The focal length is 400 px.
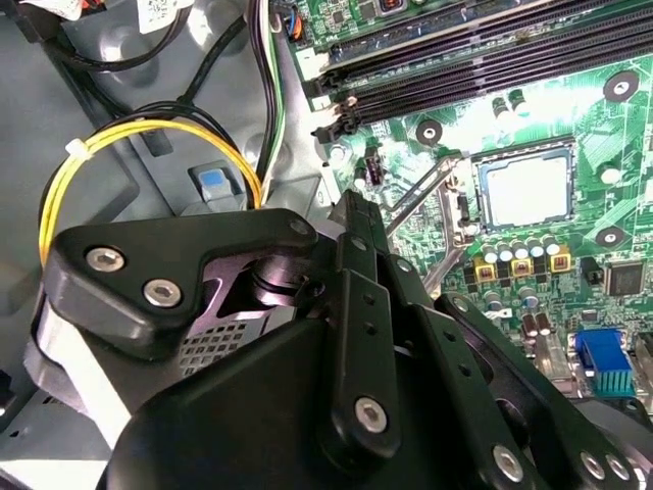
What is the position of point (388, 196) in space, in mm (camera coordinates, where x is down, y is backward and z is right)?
(-24, -206, 32)

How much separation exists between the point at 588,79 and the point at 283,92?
0.411 feet

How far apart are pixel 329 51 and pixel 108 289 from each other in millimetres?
124

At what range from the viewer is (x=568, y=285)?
0.219 metres

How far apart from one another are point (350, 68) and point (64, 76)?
0.137 metres

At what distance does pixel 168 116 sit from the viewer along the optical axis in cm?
14.3

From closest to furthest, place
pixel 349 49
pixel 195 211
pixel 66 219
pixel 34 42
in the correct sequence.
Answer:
pixel 34 42 < pixel 349 49 < pixel 66 219 < pixel 195 211

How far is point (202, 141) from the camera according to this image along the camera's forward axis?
215 mm

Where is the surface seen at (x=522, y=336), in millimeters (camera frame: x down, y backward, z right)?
(56, -242, 119)

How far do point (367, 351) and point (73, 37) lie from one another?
21.1 cm

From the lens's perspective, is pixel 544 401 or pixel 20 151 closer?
pixel 544 401

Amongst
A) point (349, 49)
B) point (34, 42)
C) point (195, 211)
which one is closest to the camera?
point (34, 42)

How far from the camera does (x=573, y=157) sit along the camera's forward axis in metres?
0.175

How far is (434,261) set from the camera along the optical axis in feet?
0.740

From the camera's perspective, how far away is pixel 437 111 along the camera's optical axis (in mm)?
177

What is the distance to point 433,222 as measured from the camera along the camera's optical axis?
0.690 feet

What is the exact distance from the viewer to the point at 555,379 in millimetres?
217

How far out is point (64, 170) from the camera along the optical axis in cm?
13.4

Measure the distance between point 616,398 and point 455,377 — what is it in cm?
16.4

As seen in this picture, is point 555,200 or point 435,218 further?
point 435,218

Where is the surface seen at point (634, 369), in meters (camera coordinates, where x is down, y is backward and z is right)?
(0.072, -0.229, 0.177)

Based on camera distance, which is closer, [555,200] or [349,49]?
[349,49]

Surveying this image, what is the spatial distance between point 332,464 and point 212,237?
0.055 meters
